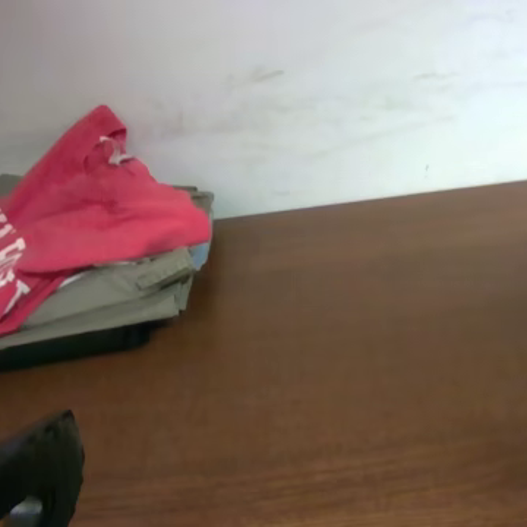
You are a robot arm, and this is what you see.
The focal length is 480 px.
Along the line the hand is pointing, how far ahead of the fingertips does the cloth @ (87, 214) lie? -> About 34.9 centimeters.
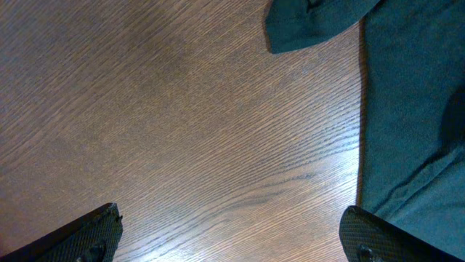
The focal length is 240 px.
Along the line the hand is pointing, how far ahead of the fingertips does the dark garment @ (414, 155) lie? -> About 10.7 centimeters.
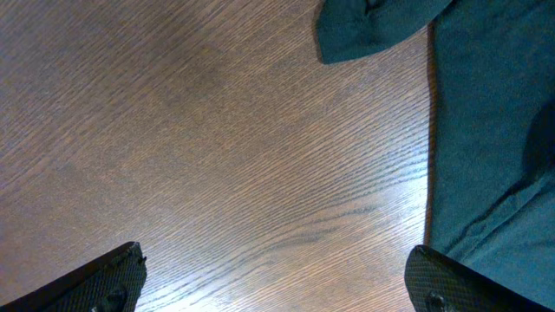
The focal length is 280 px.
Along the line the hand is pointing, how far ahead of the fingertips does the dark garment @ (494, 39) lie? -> About 12.4 centimeters.
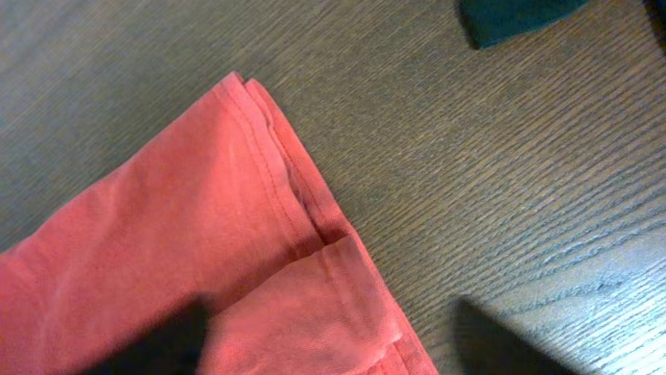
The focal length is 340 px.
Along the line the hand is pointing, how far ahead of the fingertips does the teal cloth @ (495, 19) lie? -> About 10.6 centimeters.
